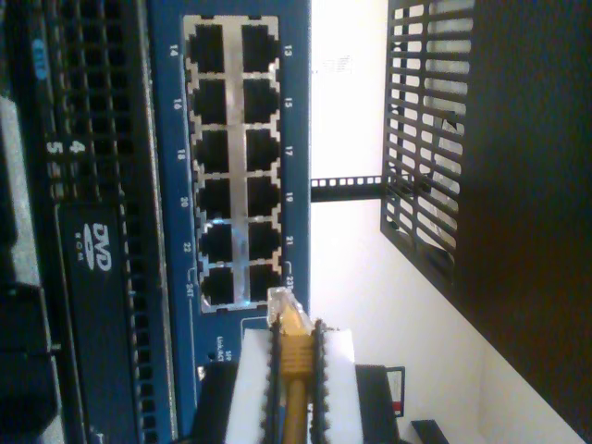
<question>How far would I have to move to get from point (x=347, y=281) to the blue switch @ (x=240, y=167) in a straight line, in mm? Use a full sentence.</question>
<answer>Measured in 3D, the distance from point (x=347, y=281) to the blue switch @ (x=240, y=167) is 2804 millimeters.</answer>
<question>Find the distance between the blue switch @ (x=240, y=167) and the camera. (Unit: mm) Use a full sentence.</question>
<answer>The distance between the camera and the blue switch @ (x=240, y=167) comes out to 165 millimeters.</answer>
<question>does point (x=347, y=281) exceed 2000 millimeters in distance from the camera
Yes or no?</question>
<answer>yes</answer>
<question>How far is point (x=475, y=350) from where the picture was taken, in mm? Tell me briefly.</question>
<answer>Point (x=475, y=350) sits 3181 millimeters from the camera.</answer>
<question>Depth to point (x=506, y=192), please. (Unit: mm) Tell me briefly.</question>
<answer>In camera coordinates, point (x=506, y=192) has a depth of 348 millimeters.</answer>
